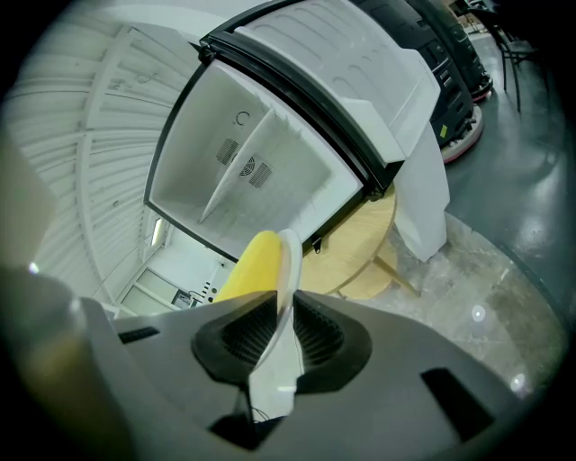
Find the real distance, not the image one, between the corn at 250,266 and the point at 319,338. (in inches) Estimated: 3.4 inches.
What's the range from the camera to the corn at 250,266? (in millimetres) It's 127 millimetres away.
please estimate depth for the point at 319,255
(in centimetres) Approximately 35.2 centimetres.
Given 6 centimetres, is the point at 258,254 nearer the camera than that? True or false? false
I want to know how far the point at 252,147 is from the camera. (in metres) Estimated at 0.329 metres.
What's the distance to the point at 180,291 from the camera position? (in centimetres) 368.8 centimetres or so.
